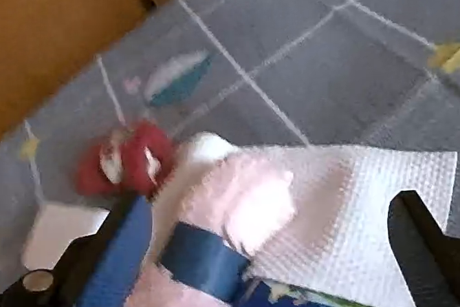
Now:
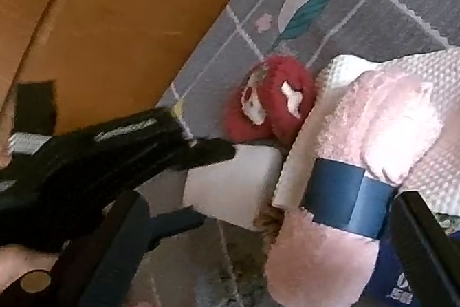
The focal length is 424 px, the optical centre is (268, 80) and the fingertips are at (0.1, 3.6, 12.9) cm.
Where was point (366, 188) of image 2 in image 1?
[223, 256]
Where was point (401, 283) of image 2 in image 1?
out of view
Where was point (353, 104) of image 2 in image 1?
[218, 178]
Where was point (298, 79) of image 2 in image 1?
[160, 146]
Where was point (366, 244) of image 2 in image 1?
[220, 305]
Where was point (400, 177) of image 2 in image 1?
[254, 250]
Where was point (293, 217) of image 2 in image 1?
[151, 274]
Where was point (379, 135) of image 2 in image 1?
[241, 210]
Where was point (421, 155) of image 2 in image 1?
[274, 235]
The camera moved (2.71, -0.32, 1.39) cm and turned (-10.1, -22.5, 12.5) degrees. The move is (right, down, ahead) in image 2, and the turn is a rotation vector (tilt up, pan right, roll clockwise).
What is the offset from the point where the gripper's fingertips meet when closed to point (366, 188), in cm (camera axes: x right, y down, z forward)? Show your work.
Match in image 1: (223, 256)
Lens distortion: too large to triangulate
Estimated depth: about 18.4 cm
Right of the camera: about 4.4 cm
Down from the camera: about 4.9 cm
From the fingertips = (right, down, depth) - fingertips = (4.4, 4.9, 18.4) - (0.1, 3.6, 12.9) = (4.3, 1.3, 5.5) cm
If I closed now, would that point be between the fingertips? no
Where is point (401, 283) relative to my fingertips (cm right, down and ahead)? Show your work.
Match in image 1: out of view, so can't triangulate
Estimated depth: about 15.8 cm
Right of the camera: about 5.6 cm
Down from the camera: about 8.6 cm
From the fingertips = (right, down, depth) - fingertips = (5.6, 8.6, 15.8) - (0.1, 3.6, 12.9) = (5.5, 5.0, 2.9) cm
If I closed now, would that point be between the fingertips? no
